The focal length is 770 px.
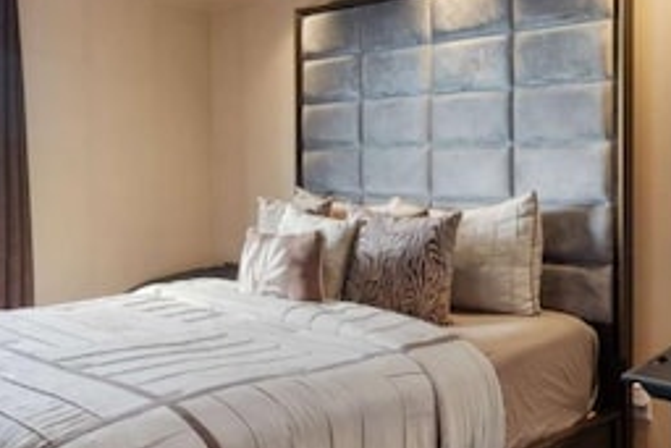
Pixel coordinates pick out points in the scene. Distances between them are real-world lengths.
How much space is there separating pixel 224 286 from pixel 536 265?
50.9 inches

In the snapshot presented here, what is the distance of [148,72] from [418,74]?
1745 mm

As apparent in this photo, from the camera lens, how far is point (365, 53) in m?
3.74

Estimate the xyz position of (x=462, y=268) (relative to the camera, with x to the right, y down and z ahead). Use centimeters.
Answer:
(49, 16, 304)

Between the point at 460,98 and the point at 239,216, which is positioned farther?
the point at 239,216

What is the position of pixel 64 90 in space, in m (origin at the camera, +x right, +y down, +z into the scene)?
(-1.46, -0.72, 4.06)

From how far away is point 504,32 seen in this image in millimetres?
3196

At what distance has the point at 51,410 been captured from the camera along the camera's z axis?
5.86 ft

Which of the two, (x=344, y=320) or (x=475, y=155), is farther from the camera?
(x=475, y=155)

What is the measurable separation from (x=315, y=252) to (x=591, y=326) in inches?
42.5

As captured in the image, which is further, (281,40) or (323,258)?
(281,40)

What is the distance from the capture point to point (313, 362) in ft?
7.17

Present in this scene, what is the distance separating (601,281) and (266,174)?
6.91ft

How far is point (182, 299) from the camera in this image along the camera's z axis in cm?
311

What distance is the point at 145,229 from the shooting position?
14.8ft

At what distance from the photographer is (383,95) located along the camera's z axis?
3674 mm

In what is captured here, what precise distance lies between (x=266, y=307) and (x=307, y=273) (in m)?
0.21

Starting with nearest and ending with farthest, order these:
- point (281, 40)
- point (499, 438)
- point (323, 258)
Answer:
1. point (499, 438)
2. point (323, 258)
3. point (281, 40)

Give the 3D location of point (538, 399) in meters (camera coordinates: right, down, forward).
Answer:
(0.68, 0.58, 2.66)

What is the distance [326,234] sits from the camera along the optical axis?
3083 millimetres

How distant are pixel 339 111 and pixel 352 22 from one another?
17.7 inches

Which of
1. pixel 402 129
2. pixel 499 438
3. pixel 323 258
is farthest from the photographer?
pixel 402 129

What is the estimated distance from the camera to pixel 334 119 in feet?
12.9
